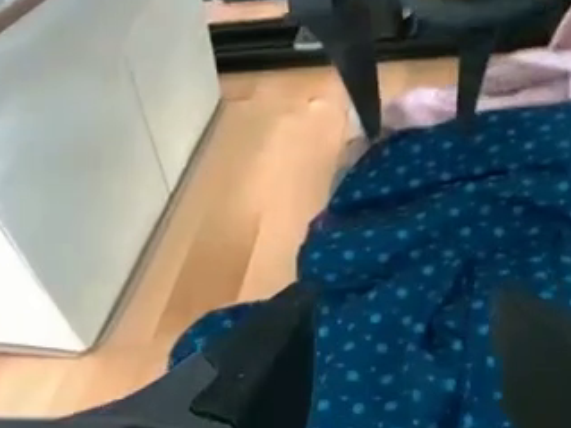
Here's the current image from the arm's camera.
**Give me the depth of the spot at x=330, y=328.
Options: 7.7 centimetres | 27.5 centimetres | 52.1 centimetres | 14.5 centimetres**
27.5 centimetres

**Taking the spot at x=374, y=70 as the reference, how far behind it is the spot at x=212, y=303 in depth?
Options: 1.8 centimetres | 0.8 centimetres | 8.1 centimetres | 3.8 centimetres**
8.1 centimetres

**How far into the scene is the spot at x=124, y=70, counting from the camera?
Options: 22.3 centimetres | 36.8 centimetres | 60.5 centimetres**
36.8 centimetres

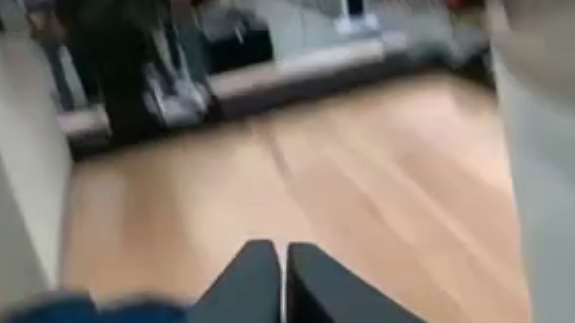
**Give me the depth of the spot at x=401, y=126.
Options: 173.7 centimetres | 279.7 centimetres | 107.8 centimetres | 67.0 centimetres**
67.0 centimetres

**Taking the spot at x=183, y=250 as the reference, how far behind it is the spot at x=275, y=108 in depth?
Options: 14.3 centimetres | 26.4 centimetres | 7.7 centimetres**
26.4 centimetres

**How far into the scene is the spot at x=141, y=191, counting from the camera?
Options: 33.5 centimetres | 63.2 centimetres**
63.2 centimetres

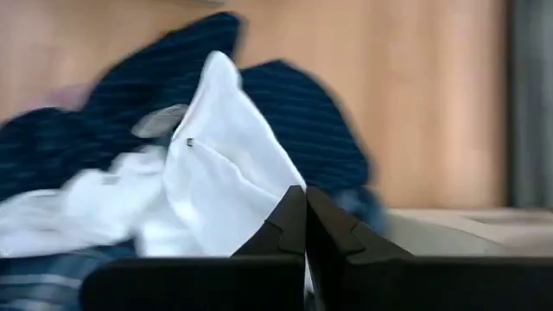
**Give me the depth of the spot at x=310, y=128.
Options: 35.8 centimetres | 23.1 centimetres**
35.8 centimetres

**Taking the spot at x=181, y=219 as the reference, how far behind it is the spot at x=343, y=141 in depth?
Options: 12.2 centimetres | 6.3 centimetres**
12.2 centimetres

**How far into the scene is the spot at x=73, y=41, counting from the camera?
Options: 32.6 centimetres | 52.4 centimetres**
32.6 centimetres

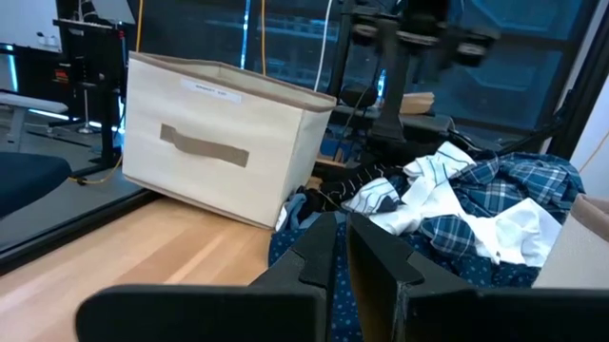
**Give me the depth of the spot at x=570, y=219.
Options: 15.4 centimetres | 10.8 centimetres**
15.4 centimetres

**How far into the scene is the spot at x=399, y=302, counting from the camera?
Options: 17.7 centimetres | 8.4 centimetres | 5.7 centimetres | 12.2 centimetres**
5.7 centimetres

